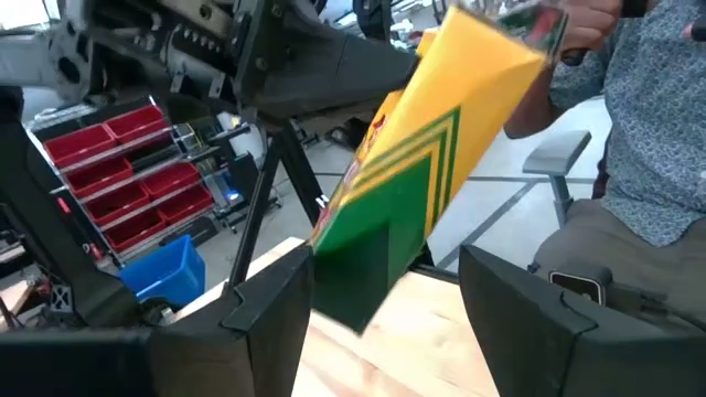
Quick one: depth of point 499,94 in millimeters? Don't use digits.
ninety-seven millimetres

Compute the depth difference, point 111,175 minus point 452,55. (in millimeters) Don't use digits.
three thousand five hundred fifty-two millimetres

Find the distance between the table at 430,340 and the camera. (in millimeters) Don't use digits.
three hundred ninety-seven millimetres

